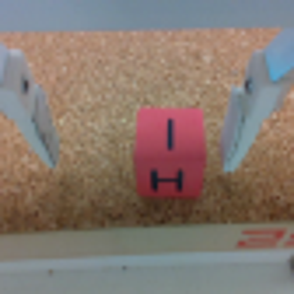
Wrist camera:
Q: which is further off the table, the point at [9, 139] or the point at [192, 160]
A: point at [192, 160]
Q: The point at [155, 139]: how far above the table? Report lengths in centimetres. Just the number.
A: 3.5
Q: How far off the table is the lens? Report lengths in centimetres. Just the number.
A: 18.2
